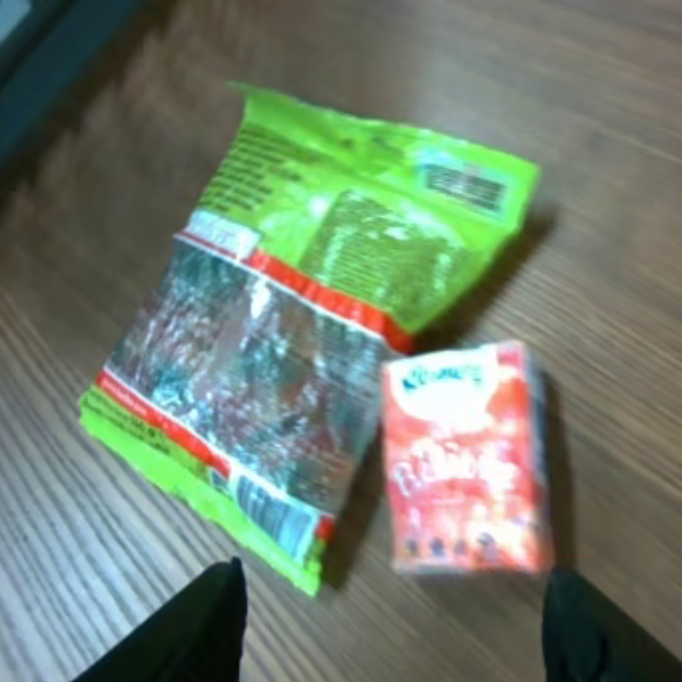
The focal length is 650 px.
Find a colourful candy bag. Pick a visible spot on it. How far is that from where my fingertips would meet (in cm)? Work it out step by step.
Where the fingertips would meet: pixel (390, 595), depth ≈ 9.5 cm
Colourful candy bag: pixel (355, 218), depth ≈ 25.3 cm
Forward = object depth - fingertip depth = 25.3 - 9.5 = 15.8 cm
Right of the fingertips ≈ -1.4 cm
Down from the fingertips ≈ -8.9 cm
Straight-line distance = √(forward² + right² + down²) = √(15.8² + (-1.4)² + (-8.9)²) = 18.2 cm
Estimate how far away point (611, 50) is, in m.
0.267
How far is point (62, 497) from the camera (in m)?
0.291
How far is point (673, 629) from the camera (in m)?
0.204
